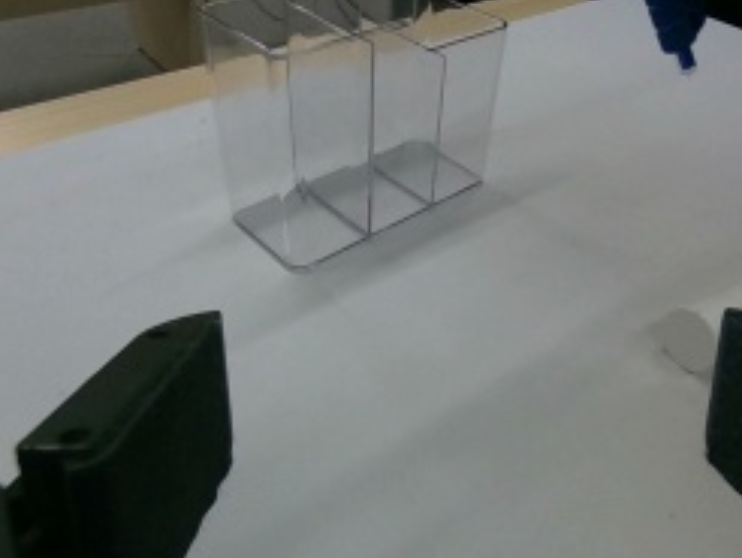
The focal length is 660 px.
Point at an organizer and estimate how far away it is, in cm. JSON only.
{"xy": [354, 61], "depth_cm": 25.0}
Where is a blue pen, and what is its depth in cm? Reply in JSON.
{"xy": [674, 1], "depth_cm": 20.1}
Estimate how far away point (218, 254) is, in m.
0.302
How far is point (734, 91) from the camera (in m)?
0.472
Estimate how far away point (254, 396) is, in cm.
24.2
